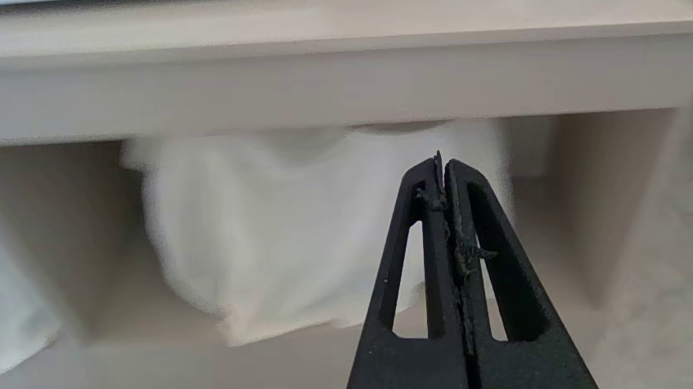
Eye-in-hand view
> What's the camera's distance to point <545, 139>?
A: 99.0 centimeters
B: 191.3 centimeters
A
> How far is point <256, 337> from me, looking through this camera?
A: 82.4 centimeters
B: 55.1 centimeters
A
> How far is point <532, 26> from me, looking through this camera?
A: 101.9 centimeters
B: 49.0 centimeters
B
